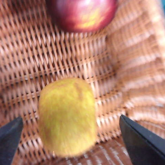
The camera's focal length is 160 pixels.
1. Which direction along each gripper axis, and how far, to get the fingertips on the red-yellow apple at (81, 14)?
right by 0.7 cm, up by 7.9 cm and forward by 4.1 cm
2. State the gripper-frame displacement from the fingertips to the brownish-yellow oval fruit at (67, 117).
left by 0.4 cm, up by 0.0 cm and forward by 0.3 cm
